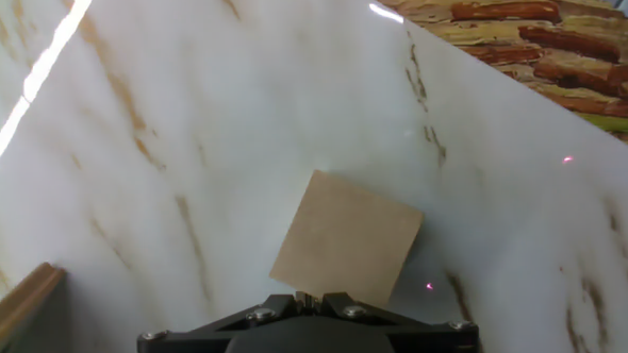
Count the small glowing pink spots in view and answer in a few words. two pink spots
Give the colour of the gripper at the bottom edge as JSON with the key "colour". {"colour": "black"}
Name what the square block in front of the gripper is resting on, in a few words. a marble-patterned surface
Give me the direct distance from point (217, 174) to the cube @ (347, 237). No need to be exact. About 0.11 meters.
